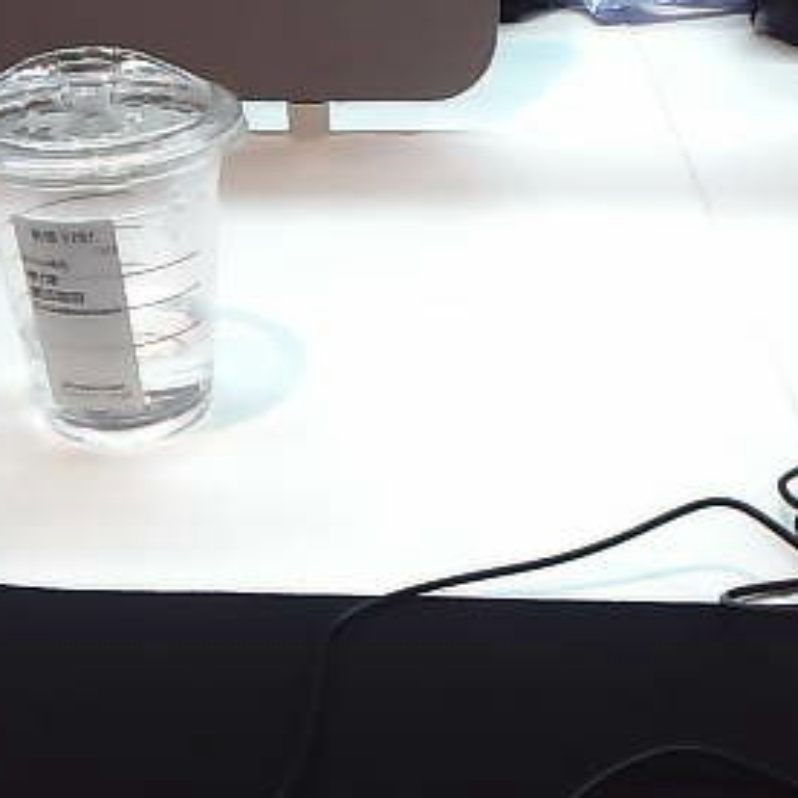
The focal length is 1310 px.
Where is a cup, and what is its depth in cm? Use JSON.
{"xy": [91, 148], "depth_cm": 39.8}
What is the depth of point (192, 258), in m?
0.433
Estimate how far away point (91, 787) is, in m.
0.305
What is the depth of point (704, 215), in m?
0.634
